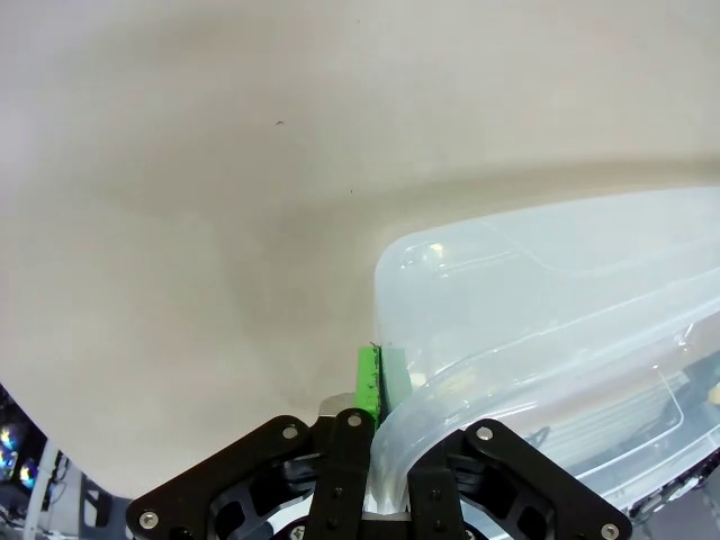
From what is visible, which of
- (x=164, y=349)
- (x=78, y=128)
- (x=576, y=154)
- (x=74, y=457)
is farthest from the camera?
(x=74, y=457)

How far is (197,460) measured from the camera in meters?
0.253

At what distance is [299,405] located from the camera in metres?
0.231

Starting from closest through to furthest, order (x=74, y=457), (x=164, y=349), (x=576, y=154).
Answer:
(x=576, y=154)
(x=164, y=349)
(x=74, y=457)

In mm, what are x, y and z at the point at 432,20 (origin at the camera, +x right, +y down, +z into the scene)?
(27, -94, 128)

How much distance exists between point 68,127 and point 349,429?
0.152 m

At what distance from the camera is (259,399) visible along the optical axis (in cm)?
22.4

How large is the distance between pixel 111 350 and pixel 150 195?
0.312ft

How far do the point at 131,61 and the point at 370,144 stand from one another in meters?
0.098

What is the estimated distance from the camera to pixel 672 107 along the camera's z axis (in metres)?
0.157

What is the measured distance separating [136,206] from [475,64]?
0.483 ft

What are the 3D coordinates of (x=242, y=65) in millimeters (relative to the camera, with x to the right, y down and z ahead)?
(-42, -75, 128)

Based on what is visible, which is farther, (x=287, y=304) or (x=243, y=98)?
(x=287, y=304)

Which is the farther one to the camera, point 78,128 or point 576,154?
point 576,154

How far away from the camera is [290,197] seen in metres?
0.160

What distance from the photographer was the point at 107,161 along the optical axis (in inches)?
5.37

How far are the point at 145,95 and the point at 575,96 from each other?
177 mm

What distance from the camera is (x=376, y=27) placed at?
0.418ft

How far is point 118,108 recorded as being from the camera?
0.414 ft

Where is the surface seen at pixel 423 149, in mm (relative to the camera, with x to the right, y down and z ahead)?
(26, -51, 157)

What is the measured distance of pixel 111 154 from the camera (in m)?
0.136

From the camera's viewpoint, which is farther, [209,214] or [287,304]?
[287,304]

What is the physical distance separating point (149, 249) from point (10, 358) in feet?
0.454
